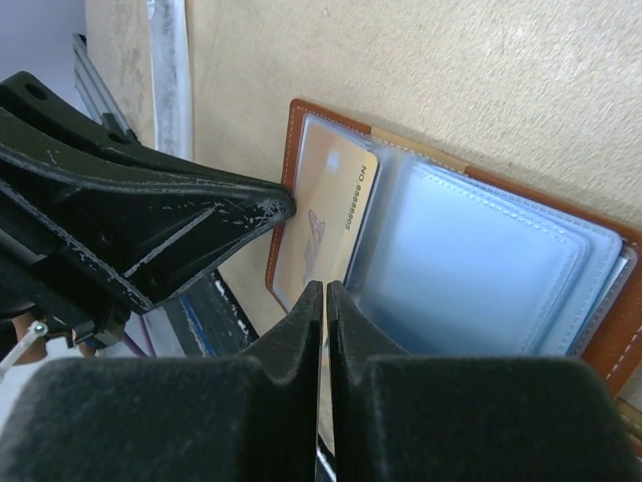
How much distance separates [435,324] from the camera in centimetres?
13.1

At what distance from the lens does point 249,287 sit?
256 mm

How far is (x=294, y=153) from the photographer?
18.9 cm

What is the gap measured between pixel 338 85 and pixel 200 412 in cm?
15.5

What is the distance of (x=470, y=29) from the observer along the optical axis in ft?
0.381

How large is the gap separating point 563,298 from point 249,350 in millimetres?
80

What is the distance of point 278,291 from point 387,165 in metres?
0.107

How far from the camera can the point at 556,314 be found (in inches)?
4.05

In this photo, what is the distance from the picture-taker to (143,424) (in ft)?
0.101

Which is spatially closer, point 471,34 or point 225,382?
point 225,382

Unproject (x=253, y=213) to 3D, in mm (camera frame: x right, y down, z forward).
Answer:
(-34, -15, 181)

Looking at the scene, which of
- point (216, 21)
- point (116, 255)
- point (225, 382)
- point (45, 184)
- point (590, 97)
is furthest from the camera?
point (216, 21)

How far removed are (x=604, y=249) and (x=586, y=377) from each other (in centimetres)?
7.4

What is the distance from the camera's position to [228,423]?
31 millimetres

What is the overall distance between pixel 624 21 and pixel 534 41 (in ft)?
0.065

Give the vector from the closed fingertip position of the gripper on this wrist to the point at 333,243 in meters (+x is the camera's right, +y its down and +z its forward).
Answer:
(0.004, -0.017, 0.016)

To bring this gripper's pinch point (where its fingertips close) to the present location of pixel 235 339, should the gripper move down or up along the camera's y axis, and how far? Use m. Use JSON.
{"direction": "down", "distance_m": 0.050}

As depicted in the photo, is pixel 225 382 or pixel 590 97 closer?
pixel 225 382

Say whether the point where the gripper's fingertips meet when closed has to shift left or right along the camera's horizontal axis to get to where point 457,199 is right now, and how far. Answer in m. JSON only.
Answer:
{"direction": "right", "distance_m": 0.041}

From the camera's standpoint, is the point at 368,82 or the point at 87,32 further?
the point at 87,32

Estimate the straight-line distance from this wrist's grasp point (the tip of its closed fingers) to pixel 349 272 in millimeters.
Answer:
15

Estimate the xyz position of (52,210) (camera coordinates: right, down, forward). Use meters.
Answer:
(-0.103, -0.013, 0.146)

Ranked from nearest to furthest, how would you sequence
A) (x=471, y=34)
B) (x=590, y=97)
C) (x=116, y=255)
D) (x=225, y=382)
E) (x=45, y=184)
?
(x=225, y=382), (x=590, y=97), (x=471, y=34), (x=45, y=184), (x=116, y=255)

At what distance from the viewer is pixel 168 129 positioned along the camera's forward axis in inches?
12.25

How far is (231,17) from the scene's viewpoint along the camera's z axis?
8.74 inches

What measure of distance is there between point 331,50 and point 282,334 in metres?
0.125

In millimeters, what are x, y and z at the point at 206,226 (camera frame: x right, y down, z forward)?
(-55, -9, 178)
